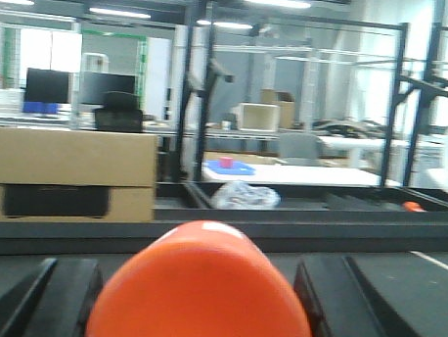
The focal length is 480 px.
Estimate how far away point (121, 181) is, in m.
1.22
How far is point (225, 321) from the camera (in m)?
0.09
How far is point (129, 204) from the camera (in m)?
1.23
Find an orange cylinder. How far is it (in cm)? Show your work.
Location: (200, 320)
Edge pixels: (90, 313), (305, 313)
Size in pixels = 305 - 90 = 215 px
Actual size ~ 4.1 cm
Distance = focal length * actual size / size in pixels = 480 * 4.1 / 215 = 9.2 cm
